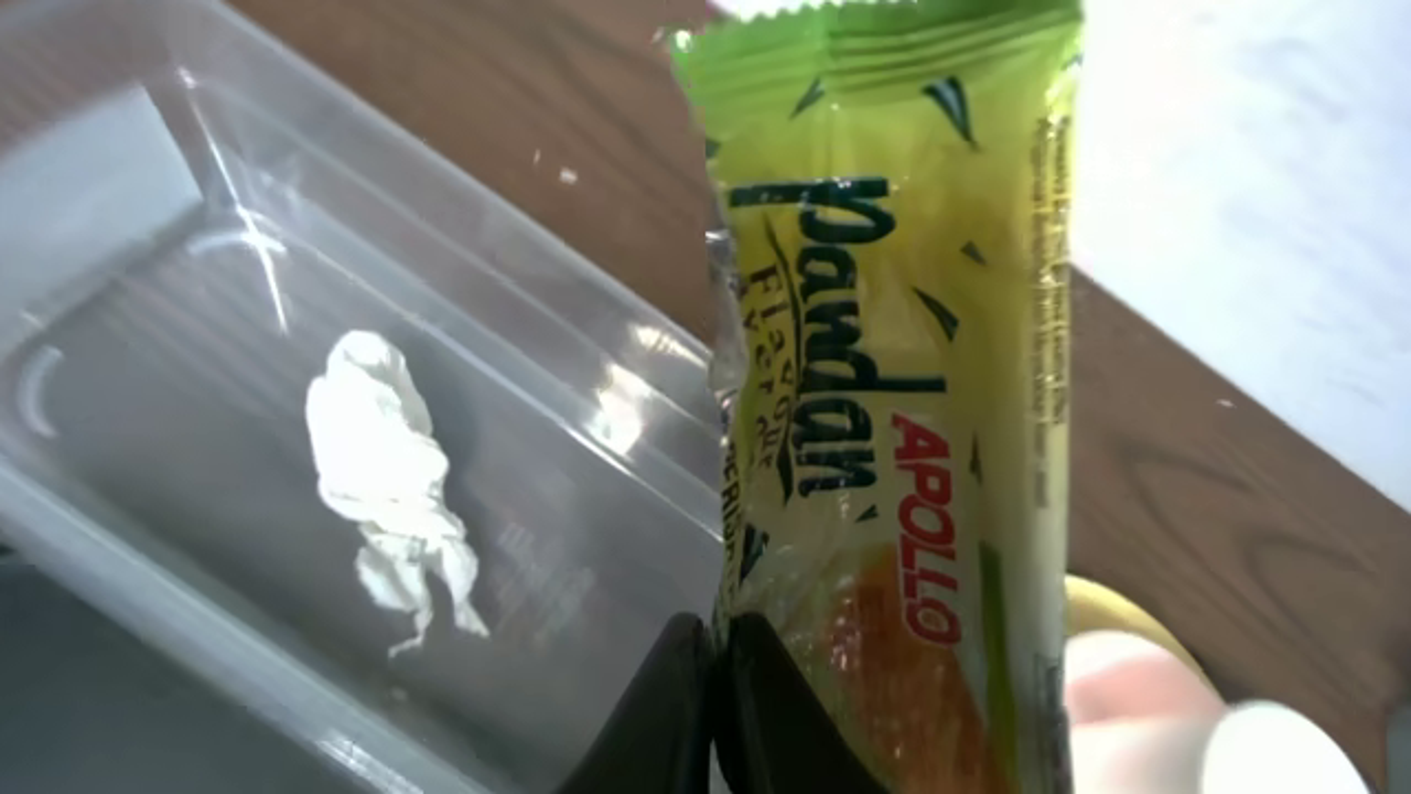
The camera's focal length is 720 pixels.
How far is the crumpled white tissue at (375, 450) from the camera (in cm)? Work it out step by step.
Physical size: about 10.7 cm
Edges: (341, 336), (428, 628)
Size in the image = sqrt((428 - 341)^2 + (628 - 336)^2) = 305 px
Depth = focal length * physical size / size in the image = 720 * 10.7 / 305 = 25.3 cm
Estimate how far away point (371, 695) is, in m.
0.24
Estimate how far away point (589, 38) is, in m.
0.39
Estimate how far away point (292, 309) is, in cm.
27.9
